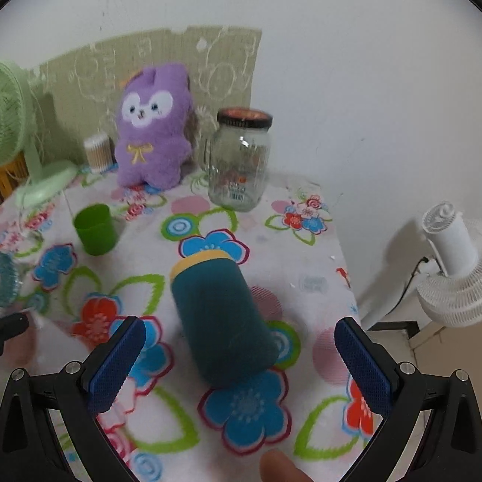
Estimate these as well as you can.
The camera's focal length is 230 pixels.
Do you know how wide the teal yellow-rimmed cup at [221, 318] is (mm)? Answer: roughly 63 millimetres
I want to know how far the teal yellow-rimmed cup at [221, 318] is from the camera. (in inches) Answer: The camera is 6.3 inches from the teal yellow-rimmed cup at [221, 318].
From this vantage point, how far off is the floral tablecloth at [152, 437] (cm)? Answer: It's about 13.1 centimetres away.
